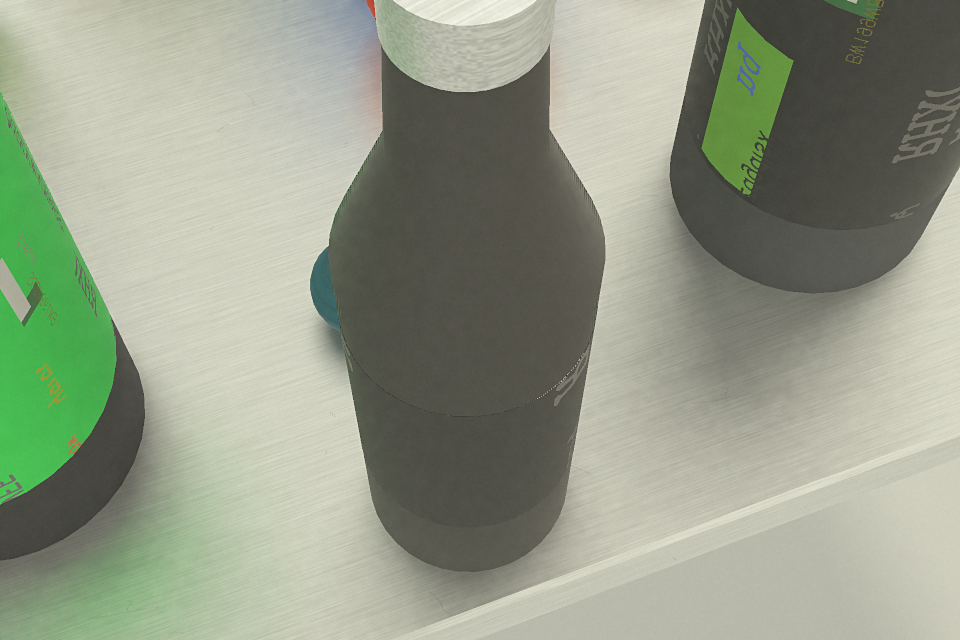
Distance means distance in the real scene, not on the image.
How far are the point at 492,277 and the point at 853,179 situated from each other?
0.163 m

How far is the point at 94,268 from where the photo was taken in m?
0.461

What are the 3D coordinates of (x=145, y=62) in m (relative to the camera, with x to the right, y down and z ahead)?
(-0.118, -0.091, 0.499)

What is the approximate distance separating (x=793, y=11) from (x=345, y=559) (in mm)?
199

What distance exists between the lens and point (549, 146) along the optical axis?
26.9 cm

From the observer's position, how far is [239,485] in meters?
0.427

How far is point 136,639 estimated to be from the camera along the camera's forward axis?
406 millimetres

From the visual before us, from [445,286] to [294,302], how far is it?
0.613 ft

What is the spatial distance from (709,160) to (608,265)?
0.053 m

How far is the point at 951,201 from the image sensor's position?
0.474 m

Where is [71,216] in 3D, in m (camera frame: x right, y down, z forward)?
(-0.136, -0.034, 0.470)

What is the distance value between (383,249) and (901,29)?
0.479 ft

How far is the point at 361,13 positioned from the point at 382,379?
23.5 cm

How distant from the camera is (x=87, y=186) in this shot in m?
0.476

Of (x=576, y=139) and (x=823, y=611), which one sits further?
(x=823, y=611)

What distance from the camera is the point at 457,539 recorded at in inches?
15.31

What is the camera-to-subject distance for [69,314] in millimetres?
357

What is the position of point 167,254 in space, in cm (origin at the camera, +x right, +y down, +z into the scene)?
(-10.2, -2.1, 46.4)

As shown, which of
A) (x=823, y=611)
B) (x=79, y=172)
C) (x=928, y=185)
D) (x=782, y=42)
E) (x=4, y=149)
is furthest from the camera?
(x=823, y=611)

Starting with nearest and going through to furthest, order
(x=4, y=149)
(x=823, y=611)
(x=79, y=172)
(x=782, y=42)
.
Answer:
1. (x=4, y=149)
2. (x=782, y=42)
3. (x=79, y=172)
4. (x=823, y=611)

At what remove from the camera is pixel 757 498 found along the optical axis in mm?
426

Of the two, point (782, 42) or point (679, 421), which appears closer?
point (782, 42)

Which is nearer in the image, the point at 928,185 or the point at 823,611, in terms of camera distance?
the point at 928,185
